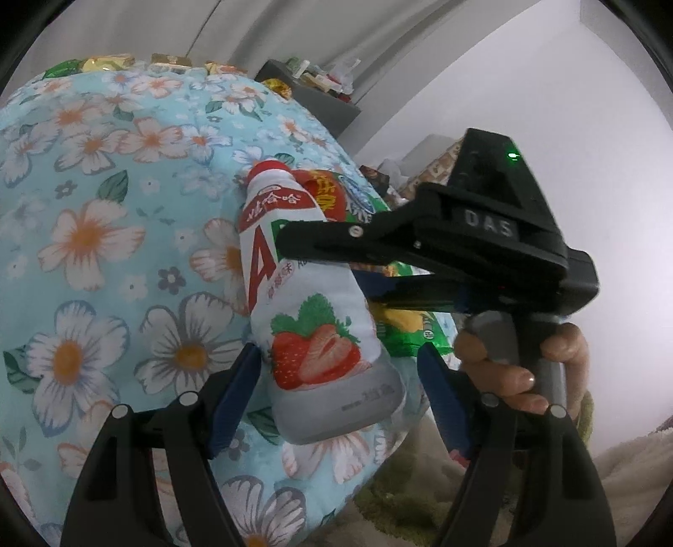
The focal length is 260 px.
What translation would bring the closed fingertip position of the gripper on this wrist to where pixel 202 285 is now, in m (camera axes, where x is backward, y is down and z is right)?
(-0.005, -0.033, -0.077)

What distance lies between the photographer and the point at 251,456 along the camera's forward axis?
0.103 metres

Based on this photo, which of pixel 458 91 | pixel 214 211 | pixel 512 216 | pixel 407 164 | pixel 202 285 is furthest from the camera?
pixel 407 164

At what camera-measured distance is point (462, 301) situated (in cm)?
11.2

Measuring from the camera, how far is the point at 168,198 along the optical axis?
145 mm

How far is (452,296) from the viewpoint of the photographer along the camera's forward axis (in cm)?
11.7

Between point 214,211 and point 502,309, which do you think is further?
point 214,211

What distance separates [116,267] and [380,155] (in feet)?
6.169

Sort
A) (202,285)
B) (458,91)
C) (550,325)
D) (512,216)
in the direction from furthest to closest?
(458,91)
(202,285)
(550,325)
(512,216)

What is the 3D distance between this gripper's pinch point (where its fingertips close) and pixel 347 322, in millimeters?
33

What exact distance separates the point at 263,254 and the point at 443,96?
184.4 centimetres

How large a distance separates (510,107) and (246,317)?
2.167m

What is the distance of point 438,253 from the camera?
84 millimetres

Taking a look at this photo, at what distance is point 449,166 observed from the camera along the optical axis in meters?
1.538

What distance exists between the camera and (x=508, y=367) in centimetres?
9.7

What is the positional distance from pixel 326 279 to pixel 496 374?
9.1 cm

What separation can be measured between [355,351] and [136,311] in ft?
0.361

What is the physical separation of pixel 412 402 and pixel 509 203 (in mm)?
165

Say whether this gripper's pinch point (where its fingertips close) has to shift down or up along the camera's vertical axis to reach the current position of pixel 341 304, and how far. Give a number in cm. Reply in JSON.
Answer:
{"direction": "up", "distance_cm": 2.6}

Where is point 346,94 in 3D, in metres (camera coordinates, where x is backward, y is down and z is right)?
(-1.251, -1.137, 0.059)

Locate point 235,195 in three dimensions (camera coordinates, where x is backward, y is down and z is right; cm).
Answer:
(-18.7, -7.0, -8.1)

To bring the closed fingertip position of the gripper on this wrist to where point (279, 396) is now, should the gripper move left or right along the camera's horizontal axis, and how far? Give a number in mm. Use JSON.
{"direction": "left", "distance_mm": 24}

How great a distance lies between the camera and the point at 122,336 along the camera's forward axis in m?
0.091

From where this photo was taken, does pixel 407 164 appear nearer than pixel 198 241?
No

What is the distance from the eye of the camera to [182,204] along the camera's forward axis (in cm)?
15.1

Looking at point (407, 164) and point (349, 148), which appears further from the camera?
point (407, 164)

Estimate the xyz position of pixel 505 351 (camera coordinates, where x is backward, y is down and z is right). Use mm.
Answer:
(-101, 32, 80)
